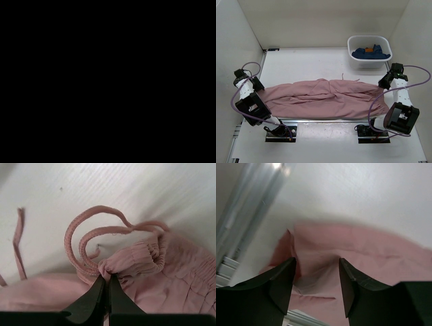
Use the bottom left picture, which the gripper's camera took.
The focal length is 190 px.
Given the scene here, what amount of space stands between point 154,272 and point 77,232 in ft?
0.456

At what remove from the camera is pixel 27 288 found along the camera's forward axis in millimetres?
295

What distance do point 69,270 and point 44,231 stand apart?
0.223 ft

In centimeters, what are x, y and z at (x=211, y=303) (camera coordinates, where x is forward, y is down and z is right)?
(21.9, 7.1, 12.5)

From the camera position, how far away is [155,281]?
0.231 meters

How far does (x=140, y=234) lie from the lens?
0.241 meters

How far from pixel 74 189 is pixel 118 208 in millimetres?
60

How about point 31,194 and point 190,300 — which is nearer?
point 190,300

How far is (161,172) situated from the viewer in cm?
21.0

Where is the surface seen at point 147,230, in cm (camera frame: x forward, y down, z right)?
(23.5, -1.7, 4.8)

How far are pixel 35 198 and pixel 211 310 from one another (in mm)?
268

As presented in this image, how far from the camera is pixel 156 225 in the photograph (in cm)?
23.0

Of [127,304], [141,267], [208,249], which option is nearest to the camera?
[127,304]

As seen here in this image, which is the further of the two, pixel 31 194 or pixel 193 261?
pixel 31 194

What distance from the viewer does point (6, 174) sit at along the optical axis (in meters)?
0.265

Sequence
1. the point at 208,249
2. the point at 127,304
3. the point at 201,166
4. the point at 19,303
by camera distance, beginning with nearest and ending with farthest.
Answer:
1. the point at 127,304
2. the point at 201,166
3. the point at 208,249
4. the point at 19,303

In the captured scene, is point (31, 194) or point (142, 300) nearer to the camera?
point (142, 300)

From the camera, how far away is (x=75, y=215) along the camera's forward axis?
257 millimetres

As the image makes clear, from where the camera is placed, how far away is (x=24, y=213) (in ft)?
0.913

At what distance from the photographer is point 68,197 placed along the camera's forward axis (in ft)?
0.823

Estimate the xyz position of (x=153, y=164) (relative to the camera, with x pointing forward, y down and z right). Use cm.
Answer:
(21.0, -8.6, 4.9)

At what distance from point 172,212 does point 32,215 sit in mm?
188

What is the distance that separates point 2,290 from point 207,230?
1.071ft
